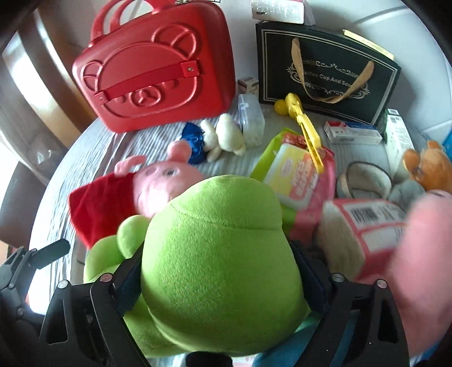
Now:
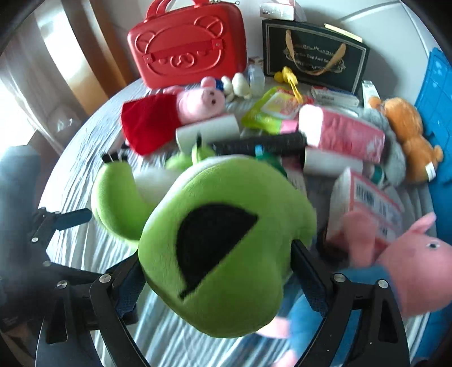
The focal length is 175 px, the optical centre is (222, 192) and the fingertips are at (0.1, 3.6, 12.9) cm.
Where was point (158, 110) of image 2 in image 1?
[111, 210]
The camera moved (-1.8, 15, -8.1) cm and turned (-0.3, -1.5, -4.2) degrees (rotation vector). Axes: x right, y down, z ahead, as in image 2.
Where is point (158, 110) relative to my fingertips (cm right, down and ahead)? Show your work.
In image 1: (111, 210)
Lens distortion: too large to triangulate
Estimated depth ≈ 25.5 cm
Right of the camera ≈ -10.7 cm
Down from the camera ≈ -13.7 cm
From the fingertips = (right, down, depth) − fingertips = (-10.7, -13.7, 25.5) − (0.1, 3.6, 12.9) = (-10.8, -17.3, 12.6) cm
Between the fingers? no
